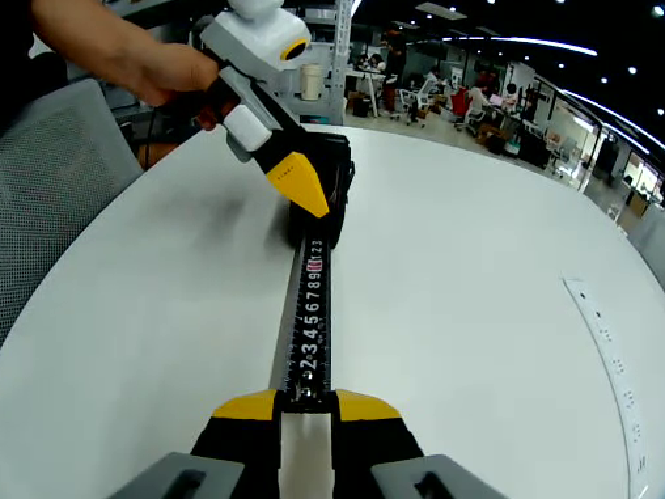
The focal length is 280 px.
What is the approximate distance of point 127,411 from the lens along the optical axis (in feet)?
0.351

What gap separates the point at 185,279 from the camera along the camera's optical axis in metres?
0.195

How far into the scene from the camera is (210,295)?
0.613 ft

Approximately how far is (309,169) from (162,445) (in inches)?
8.13

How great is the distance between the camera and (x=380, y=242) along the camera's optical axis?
0.853 ft

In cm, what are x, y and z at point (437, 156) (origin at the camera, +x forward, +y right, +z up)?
(50.4, 21.2, 18.6)

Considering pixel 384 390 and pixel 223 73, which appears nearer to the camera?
pixel 384 390

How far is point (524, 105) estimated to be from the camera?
3.612 meters

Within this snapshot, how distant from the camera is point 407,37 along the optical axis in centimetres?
409.7

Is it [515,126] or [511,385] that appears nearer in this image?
[511,385]

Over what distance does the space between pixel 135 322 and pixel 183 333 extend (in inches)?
1.64

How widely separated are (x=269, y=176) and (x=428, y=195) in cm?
23.7

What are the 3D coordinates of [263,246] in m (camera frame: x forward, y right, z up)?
(0.236, -0.060, 0.002)

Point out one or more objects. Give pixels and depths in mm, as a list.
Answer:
- blade (309, 318): 148 mm
- tape measure case (334, 186): 214 mm

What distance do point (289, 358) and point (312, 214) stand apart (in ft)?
0.410

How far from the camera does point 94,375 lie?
11.6 cm

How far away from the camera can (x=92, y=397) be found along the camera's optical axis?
0.104m

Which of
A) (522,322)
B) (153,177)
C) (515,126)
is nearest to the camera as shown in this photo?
(522,322)
